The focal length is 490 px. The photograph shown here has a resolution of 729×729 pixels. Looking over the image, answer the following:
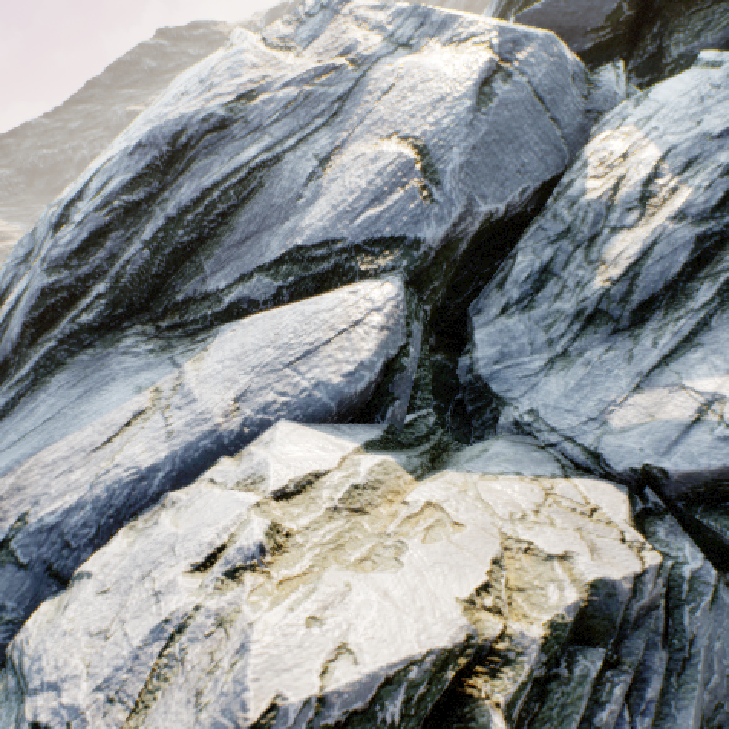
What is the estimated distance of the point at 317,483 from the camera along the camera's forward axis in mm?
4089

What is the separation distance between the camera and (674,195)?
6322 mm

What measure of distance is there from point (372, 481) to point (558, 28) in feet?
38.6

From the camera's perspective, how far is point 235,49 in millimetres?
12138

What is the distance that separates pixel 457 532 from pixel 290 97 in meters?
9.28

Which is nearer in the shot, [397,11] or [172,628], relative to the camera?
[172,628]

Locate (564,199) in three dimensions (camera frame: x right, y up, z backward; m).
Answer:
(2.79, 2.31, -7.46)

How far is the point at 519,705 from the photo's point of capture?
3.02 m

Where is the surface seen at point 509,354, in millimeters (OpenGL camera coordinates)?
(1886, 113, -6770)

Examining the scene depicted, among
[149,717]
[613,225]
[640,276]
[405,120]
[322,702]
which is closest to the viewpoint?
[322,702]

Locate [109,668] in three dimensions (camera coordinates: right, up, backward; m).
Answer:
(-1.68, -2.00, -2.95)

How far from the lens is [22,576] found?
5.29 meters

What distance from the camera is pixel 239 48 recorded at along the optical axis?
12072 mm

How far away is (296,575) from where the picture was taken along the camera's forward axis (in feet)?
10.2

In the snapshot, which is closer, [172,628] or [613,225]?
[172,628]

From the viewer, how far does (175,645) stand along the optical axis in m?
2.80

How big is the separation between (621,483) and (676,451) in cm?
58

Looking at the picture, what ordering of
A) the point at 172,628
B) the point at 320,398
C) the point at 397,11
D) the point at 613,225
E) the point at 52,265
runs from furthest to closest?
the point at 397,11, the point at 52,265, the point at 613,225, the point at 320,398, the point at 172,628

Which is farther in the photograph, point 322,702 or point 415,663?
point 415,663

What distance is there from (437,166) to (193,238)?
15.8ft

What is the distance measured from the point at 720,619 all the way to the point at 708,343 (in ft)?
8.50

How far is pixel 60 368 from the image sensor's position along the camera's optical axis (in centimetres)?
902

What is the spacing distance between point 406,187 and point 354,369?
3.21 metres
